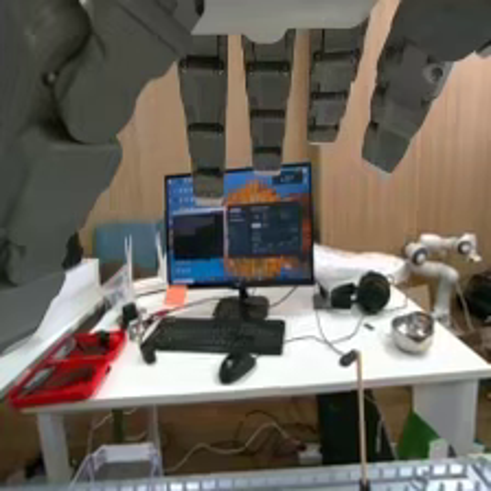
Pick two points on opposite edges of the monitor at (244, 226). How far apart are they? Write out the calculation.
Real span ≈ 53.8 cm
Edge pixels: (168, 230), (313, 224)
Apparent span = √((313 - 168)² + (230 - 224)²) = 145 px
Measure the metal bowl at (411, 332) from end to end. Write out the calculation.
Real span ≈ 10.6 cm
Edge pixels: (393, 332), (432, 332)
Apparent span = 432 - 393 = 39 px
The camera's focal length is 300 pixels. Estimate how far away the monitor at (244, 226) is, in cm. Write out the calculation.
Distance from the camera = focal length · real span / apparent span = 300 · 53.8 / 145 = 111.3 cm
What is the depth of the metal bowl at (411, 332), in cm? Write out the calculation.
Distance from the camera = focal length · real span / apparent span = 300 · 10.6 / 39 = 81.5 cm
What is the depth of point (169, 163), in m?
2.703
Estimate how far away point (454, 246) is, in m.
2.493
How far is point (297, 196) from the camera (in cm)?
106.4
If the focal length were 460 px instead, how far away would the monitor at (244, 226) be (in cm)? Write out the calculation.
Distance from the camera = focal length · real span / apparent span = 460 · 53.8 / 145 = 170.7 cm
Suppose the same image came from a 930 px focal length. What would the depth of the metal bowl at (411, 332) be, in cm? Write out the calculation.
Distance from the camera = focal length · real span / apparent span = 930 · 10.6 / 39 = 252.8 cm
